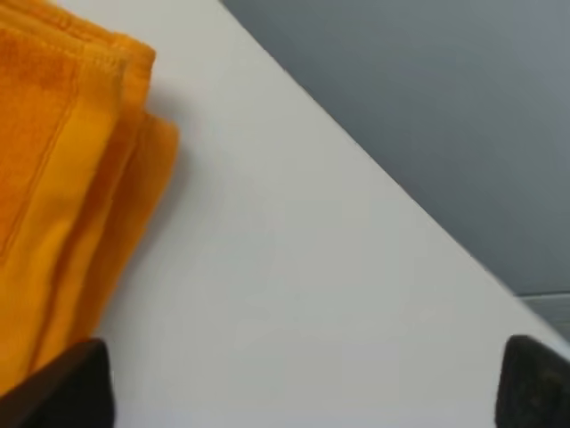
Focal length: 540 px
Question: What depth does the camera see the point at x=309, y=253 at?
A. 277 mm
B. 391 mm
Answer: A. 277 mm

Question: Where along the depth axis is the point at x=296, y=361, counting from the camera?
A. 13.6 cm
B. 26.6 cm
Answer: B. 26.6 cm

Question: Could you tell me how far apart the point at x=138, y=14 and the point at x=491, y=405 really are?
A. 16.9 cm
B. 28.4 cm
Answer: B. 28.4 cm

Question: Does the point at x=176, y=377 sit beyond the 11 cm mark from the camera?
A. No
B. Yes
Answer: B. Yes

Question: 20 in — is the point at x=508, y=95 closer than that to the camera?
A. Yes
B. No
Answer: A. Yes

